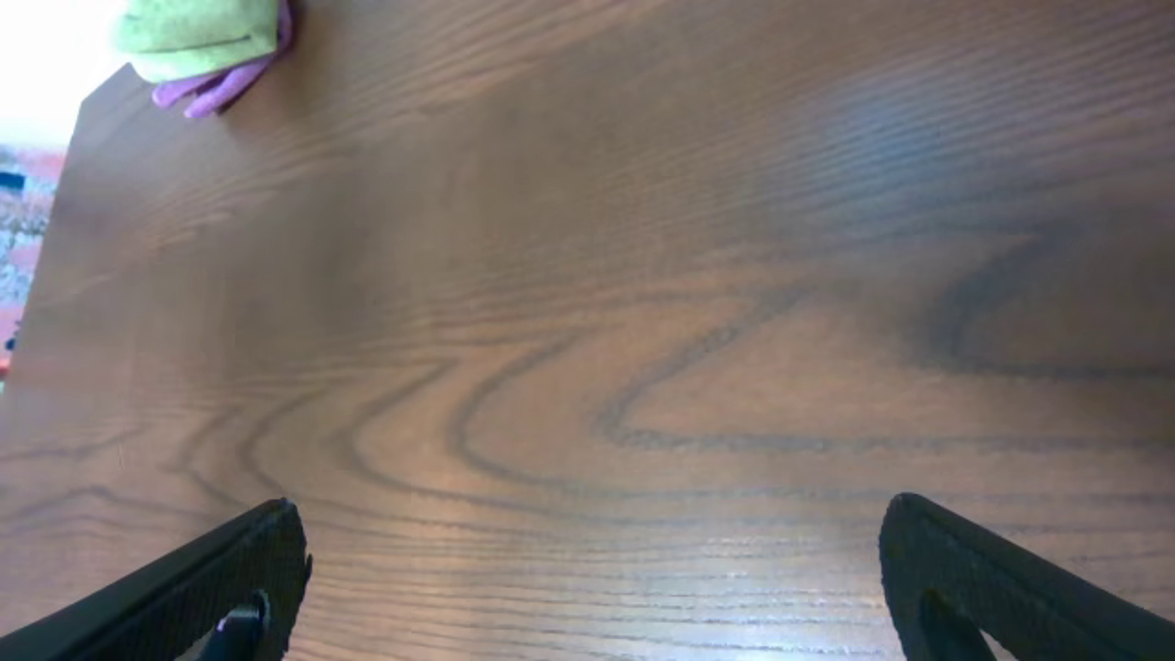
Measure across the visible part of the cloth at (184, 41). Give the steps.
True size ~ 13.5 cm
Opposite edges: (114, 41), (276, 41)
Apparent size = 276 - 114 = 162 px
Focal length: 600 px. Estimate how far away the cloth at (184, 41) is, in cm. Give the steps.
Depth = focal length * true size / apparent size = 600 * 13.5 / 162 = 50.0 cm
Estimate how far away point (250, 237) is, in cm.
50.5
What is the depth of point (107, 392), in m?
0.59
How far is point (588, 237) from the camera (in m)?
0.31
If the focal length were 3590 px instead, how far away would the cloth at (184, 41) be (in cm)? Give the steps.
Depth = focal length * true size / apparent size = 3590 * 13.5 / 162 = 299.2 cm
